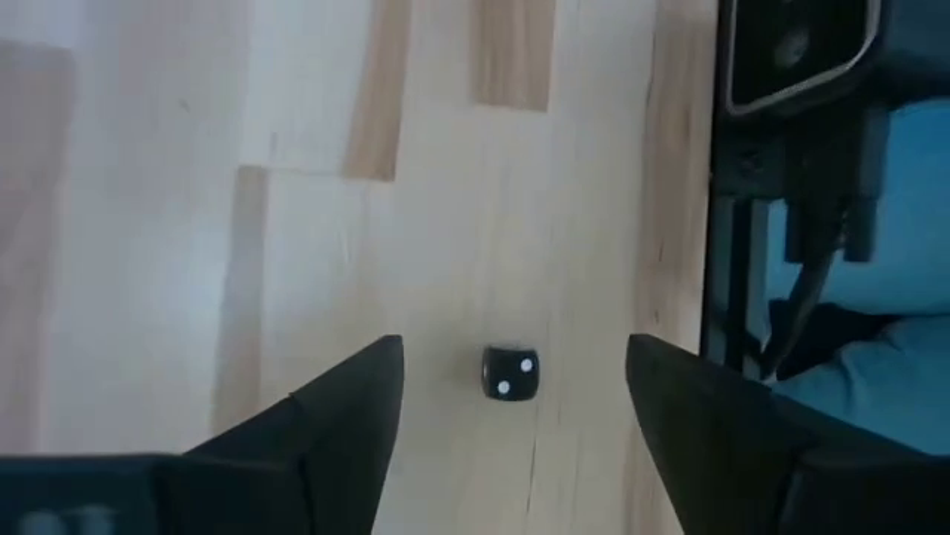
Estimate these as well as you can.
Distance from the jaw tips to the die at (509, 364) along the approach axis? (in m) 0.020
